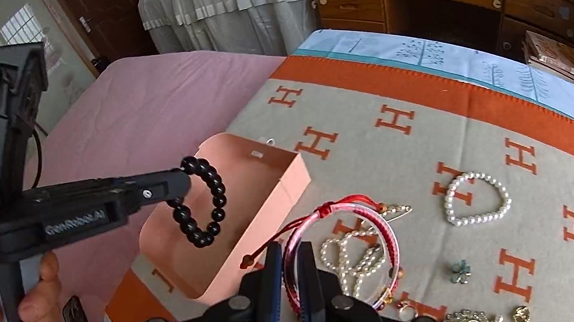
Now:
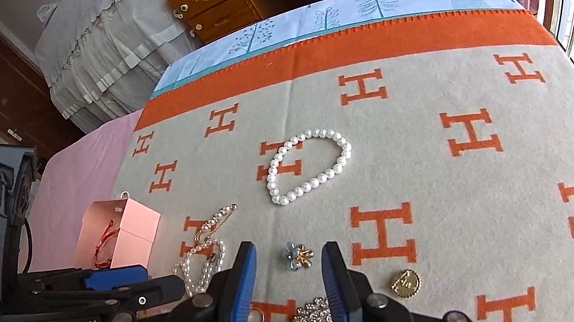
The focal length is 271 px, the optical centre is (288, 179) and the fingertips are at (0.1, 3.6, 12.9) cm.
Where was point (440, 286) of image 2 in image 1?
out of view
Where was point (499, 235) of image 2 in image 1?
[571, 304]
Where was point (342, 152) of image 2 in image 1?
[503, 203]
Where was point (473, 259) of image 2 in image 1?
[556, 313]
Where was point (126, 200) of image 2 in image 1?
[288, 152]
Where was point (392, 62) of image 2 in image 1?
[542, 147]
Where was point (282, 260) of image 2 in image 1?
[445, 271]
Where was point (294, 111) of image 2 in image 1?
[469, 148]
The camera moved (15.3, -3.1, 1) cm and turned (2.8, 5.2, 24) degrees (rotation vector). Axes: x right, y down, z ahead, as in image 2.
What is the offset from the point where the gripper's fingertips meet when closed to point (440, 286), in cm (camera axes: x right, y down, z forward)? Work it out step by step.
In image 1: out of view, so can't triangulate
Depth by eye ≈ 14.7 cm
Right of the camera ≈ 10.0 cm
Down from the camera ≈ 7.0 cm
Offset = (right, down, depth) − fingertips = (10.0, 7.0, 14.7) − (0.1, 3.6, 12.9) = (9.9, 3.4, 1.8) cm
Between the fingers? no
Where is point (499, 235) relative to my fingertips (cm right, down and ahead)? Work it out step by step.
In image 1: (571, 304)
Lens distortion: too large to triangulate
Depth by eye ≈ 14.1 cm
Right of the camera ≈ 14.5 cm
Down from the camera ≈ 3.9 cm
Offset = (right, down, depth) − fingertips = (14.5, 3.9, 14.1) − (0.1, 3.6, 12.9) = (14.4, 0.3, 1.2) cm
Between the fingers? no
